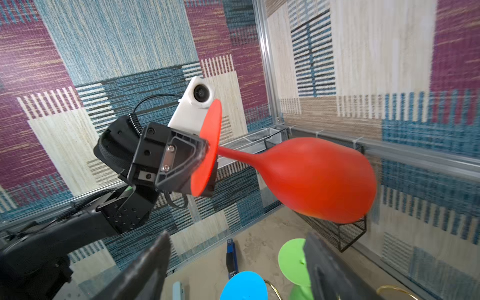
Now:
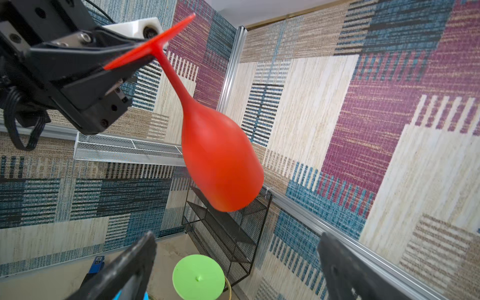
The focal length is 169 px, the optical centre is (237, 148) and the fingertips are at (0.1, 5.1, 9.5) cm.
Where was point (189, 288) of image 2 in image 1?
[296, 272]
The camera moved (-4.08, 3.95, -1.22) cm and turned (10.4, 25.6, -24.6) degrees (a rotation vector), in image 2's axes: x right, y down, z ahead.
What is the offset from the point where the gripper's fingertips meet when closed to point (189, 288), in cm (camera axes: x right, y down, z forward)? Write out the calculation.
Same point in image 1: (296, 272)
Lens distortion: small, but non-square pixels can throw off triangulation
Estimated depth ≈ 22.2 cm
Right of the camera ≈ -6.3 cm
Down from the camera ≈ 17.2 cm
From the fingertips = (right, down, depth) − fingertips = (-6.3, 17.2, 22.2) − (0.1, 5.1, 9.5) = (-6.4, 12.1, 12.7) cm
Between the fingers? no
